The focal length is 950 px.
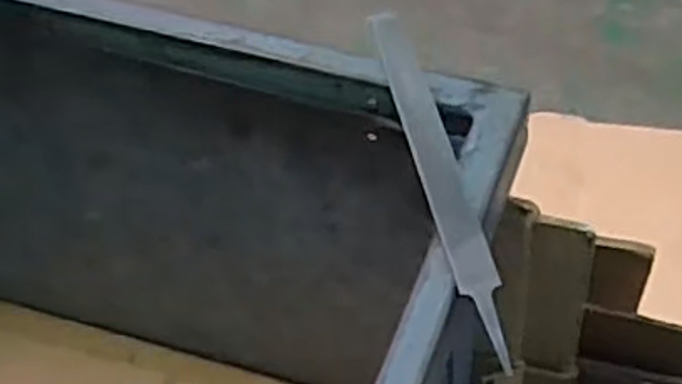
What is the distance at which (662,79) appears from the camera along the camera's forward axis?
1.369 meters

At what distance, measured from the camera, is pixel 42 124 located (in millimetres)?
699

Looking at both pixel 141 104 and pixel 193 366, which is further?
pixel 193 366

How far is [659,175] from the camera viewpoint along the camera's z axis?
123.2cm

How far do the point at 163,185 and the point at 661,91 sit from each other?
0.906m

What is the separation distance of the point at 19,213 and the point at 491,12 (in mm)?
904

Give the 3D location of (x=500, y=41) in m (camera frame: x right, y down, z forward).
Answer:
(0.248, -0.232, 1.476)

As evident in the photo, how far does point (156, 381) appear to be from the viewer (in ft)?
2.959

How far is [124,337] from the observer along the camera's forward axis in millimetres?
963

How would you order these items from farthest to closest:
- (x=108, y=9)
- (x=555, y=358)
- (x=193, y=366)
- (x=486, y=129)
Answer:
1. (x=193, y=366)
2. (x=555, y=358)
3. (x=108, y=9)
4. (x=486, y=129)

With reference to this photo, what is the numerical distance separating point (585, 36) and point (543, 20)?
73mm

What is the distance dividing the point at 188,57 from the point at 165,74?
31 mm

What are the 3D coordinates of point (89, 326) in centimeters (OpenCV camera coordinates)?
(-24.7, 13.5, 97.3)

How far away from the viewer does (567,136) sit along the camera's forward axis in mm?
1242

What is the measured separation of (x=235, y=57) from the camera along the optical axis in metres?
0.566

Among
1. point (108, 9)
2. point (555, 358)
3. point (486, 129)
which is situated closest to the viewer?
point (486, 129)

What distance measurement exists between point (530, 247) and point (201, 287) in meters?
0.308

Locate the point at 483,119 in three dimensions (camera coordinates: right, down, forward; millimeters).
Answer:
(78, -39, 514)

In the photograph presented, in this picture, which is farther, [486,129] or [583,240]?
[583,240]

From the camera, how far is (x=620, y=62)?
1.408 metres

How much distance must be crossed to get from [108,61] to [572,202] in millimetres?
776

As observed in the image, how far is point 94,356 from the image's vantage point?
94.2 cm
